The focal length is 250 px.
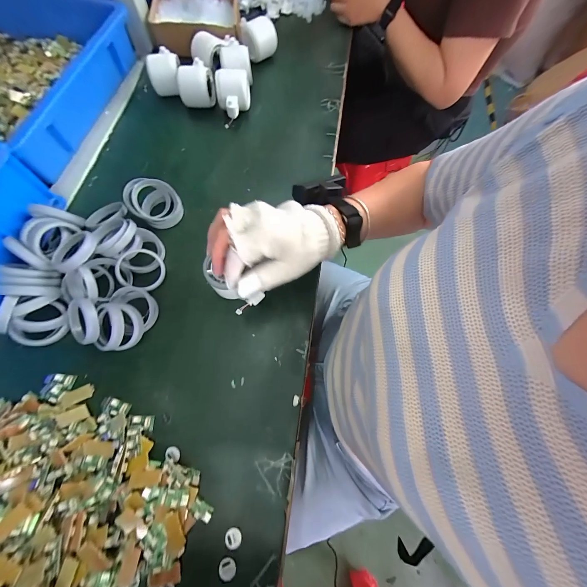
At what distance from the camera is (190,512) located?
26.6 cm

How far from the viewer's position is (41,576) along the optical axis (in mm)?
234

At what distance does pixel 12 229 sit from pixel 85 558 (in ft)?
1.284

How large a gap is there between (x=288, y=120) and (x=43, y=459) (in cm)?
62.0

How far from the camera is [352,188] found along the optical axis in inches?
38.17

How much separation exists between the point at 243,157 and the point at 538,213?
1.358 ft

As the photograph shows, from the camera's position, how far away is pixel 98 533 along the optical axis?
255mm

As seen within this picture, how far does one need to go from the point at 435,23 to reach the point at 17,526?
1077mm

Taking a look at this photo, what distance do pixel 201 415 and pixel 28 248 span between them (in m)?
0.302

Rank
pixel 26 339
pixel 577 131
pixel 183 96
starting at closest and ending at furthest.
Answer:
pixel 577 131, pixel 26 339, pixel 183 96

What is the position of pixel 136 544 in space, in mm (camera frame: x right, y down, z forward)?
(-161, 257, 255)

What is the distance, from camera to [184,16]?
1.781 ft

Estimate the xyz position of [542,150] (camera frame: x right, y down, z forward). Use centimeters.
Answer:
(17.4, -10.0, 17.4)

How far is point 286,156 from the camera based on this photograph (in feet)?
1.489

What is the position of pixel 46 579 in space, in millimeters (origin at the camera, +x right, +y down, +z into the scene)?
(-232, 269, 234)

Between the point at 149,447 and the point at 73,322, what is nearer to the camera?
the point at 149,447

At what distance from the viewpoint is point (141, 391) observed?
1.003 ft

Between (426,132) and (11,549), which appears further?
(426,132)

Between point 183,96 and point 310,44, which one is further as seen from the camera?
point 310,44

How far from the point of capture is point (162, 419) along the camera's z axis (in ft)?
0.964

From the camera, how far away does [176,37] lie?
51.1 cm

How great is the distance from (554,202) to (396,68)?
67.4cm

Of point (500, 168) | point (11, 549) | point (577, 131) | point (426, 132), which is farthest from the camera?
point (426, 132)
